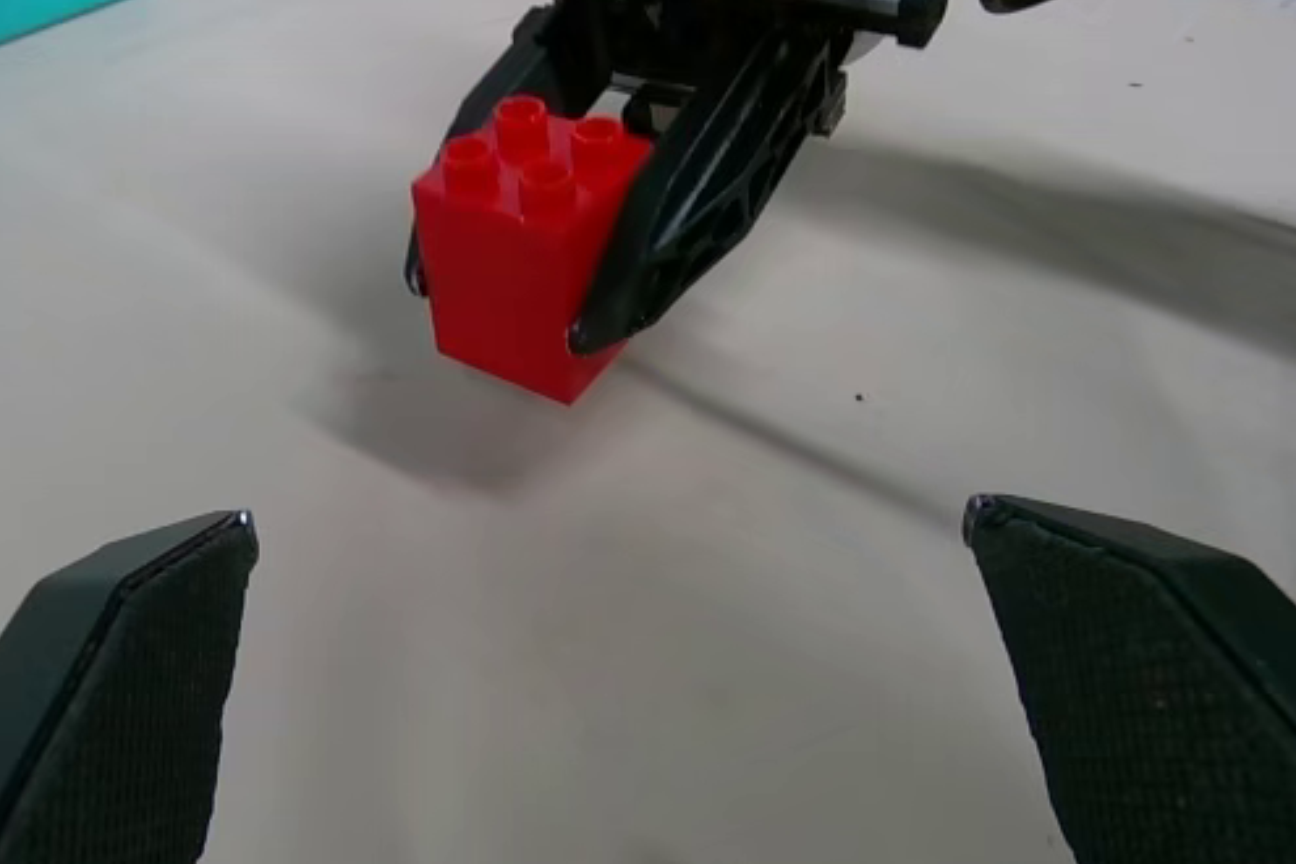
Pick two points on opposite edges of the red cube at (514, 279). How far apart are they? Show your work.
Physical size ≈ 5.0 cm
Edge pixels: (500, 377), (541, 102)
Apparent size = √((541 − 500)² + (377 − 102)²) = 278 px
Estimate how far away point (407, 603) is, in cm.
17.3
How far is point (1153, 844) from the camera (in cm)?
7.3
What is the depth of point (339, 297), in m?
0.241
